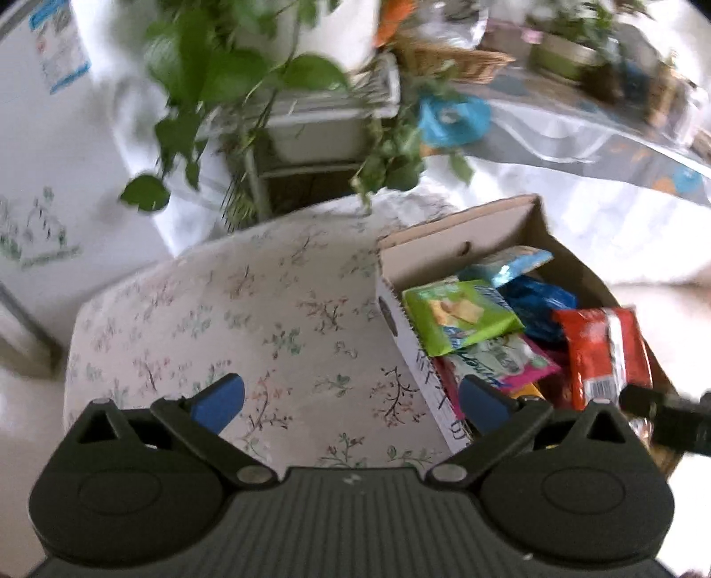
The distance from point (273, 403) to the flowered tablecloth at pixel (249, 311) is 0.110 m.
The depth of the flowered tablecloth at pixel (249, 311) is 0.340 m.
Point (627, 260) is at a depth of 0.590 m.
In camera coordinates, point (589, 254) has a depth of 0.586 m.
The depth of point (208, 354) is 0.308 m.
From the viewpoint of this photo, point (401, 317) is 0.255 m away.
